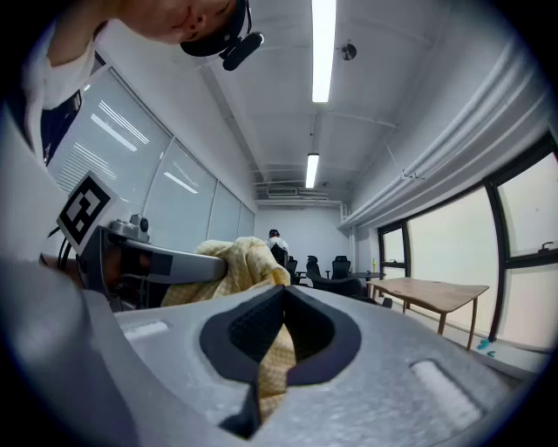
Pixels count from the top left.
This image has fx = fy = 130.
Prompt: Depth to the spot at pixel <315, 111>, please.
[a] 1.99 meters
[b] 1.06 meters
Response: a

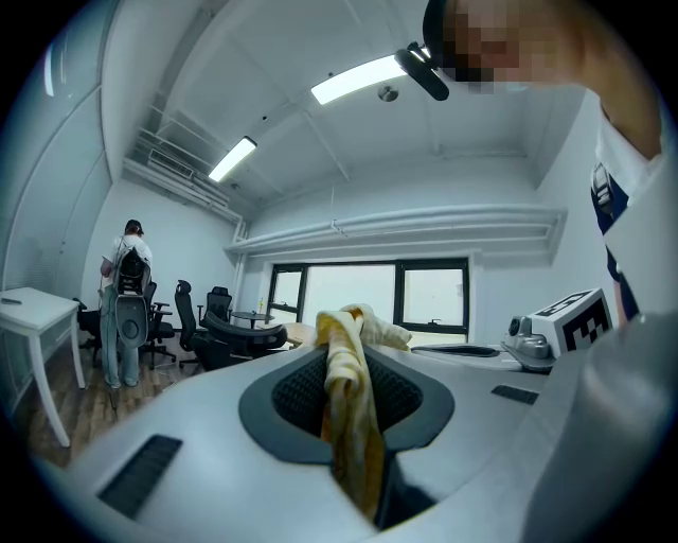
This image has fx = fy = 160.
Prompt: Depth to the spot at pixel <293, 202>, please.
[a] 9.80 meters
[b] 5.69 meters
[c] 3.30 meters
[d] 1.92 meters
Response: c

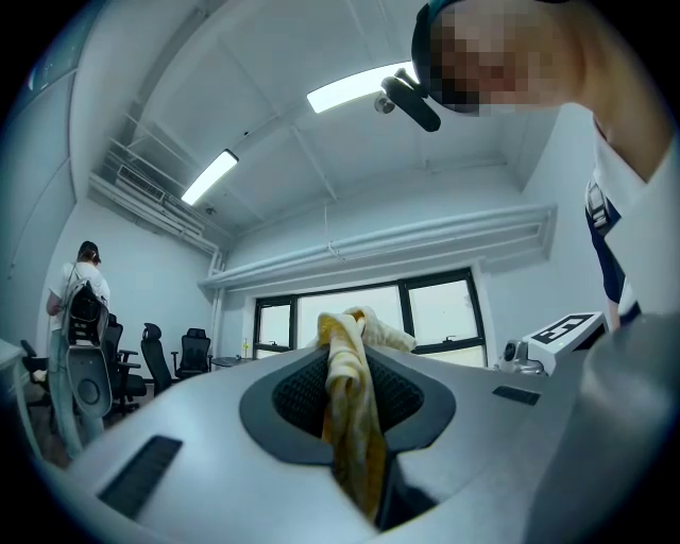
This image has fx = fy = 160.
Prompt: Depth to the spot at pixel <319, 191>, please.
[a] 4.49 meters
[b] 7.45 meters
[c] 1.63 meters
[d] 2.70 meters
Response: d

